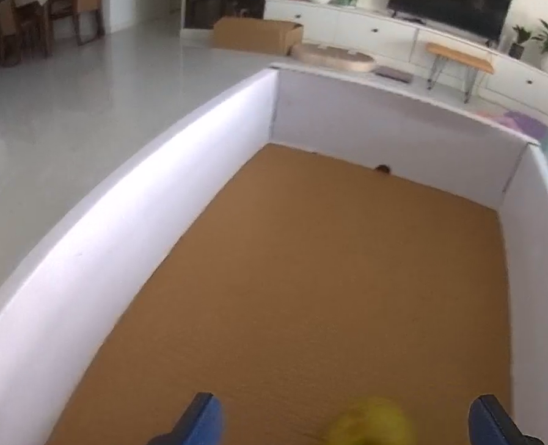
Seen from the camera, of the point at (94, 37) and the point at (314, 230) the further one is the point at (94, 37).
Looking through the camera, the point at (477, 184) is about 14.8 inches away.
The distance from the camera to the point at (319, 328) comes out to 9.8 inches.
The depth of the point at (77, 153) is 64.7 inches.
